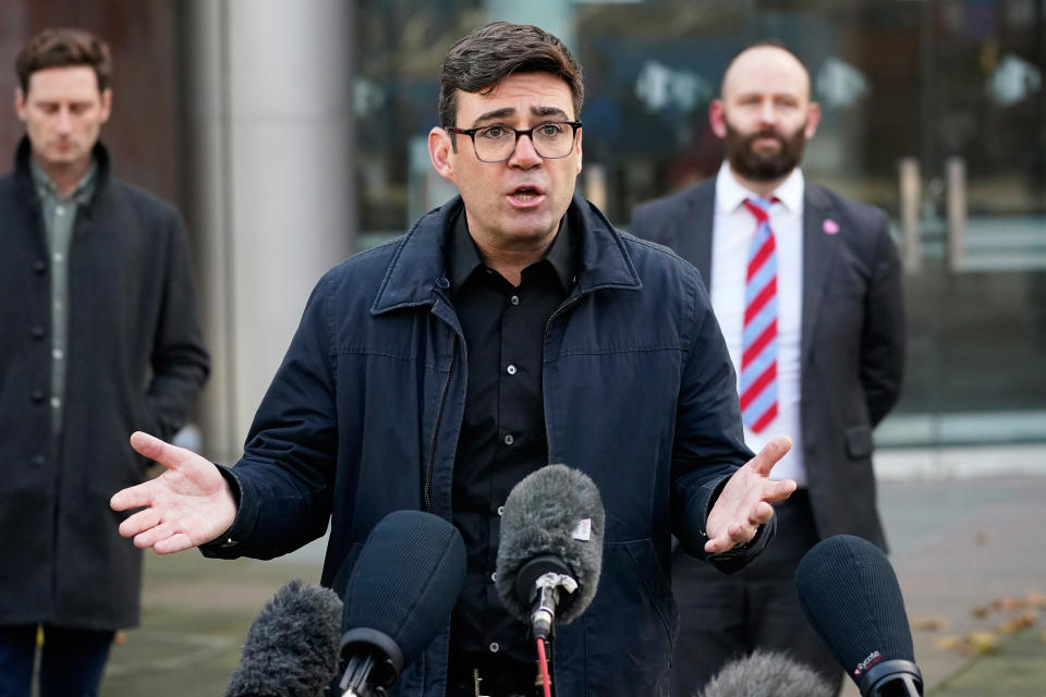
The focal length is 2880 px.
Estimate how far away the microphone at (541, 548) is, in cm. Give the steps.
Edge pixels: (547, 465), (530, 627)
Actual size across the view ≈ 27.5 cm
Size in pixels = √((547 − 530)² + (627 − 465)²) = 163 px
Distance from the camera = focal length × actual size / size in pixels = 2880 × 27.5 / 163 = 485.9 cm
